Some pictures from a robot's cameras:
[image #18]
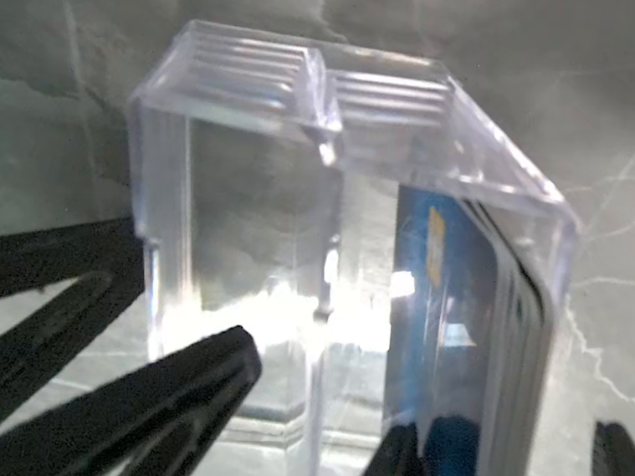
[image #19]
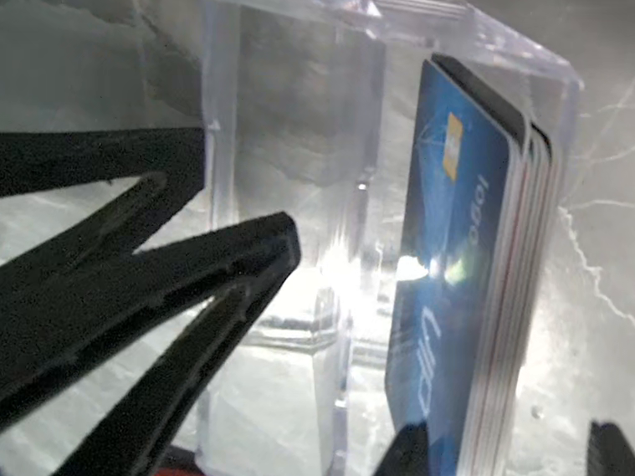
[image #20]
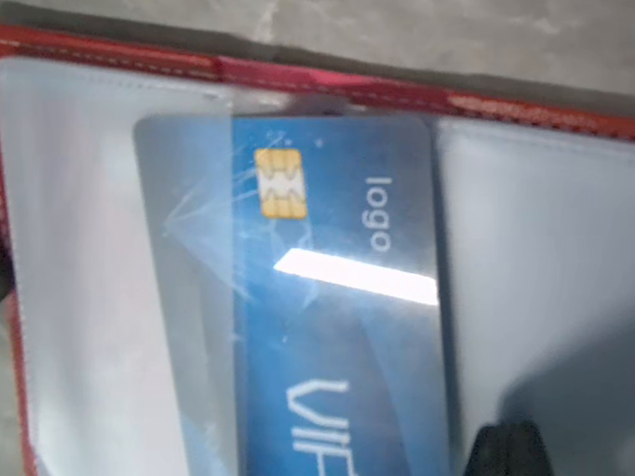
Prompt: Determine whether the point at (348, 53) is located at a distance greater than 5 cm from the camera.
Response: yes

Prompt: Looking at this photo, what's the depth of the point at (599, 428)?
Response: 8.8 cm, roughly.

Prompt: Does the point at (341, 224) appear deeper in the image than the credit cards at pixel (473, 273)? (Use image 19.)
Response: yes

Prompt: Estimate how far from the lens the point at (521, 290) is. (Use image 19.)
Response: Close to 8.9 cm.

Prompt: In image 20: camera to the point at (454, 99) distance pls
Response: The camera is 8.7 cm from the point at (454, 99).

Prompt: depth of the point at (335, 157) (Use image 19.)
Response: Somewhere near 15.8 cm.

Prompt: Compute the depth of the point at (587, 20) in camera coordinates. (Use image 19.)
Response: I'd estimate 12.5 cm.

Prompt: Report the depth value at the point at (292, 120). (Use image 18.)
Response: It's roughly 13.1 cm from the lens.

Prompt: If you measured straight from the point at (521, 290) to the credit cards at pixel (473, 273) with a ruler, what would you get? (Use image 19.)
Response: About 1.0 cm.

